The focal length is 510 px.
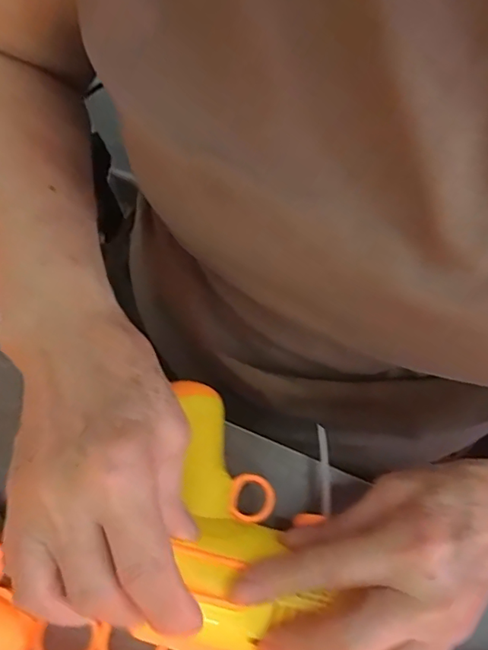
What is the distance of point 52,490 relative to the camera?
16.8 centimetres

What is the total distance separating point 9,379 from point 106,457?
168mm

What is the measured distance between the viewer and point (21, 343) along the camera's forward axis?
0.21 metres

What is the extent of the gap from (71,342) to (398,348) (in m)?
0.14

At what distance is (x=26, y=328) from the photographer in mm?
211

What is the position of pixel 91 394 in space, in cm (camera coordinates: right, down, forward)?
(-5.5, 2.6, 18.5)

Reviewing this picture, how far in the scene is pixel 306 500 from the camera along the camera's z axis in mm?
285

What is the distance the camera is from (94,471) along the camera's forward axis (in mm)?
167

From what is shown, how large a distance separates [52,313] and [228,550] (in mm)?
129

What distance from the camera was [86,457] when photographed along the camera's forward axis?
0.554ft

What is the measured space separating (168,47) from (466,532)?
207mm

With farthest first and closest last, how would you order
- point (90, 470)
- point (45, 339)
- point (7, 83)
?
point (7, 83)
point (45, 339)
point (90, 470)

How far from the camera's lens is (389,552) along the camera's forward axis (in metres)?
0.19

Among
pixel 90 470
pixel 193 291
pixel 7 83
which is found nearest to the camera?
pixel 90 470

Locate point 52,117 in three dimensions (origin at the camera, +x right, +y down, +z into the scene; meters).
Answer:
(-0.095, -0.102, 0.265)

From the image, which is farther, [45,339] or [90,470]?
[45,339]

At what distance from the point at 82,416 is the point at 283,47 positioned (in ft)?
0.45

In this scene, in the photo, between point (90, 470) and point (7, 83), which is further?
point (7, 83)

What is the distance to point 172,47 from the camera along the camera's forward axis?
0.569 feet

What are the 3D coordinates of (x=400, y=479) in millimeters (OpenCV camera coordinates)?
(71, 71, 228)

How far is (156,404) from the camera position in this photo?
0.646 ft

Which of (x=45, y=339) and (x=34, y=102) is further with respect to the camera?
(x=34, y=102)

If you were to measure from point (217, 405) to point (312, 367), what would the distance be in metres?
0.06
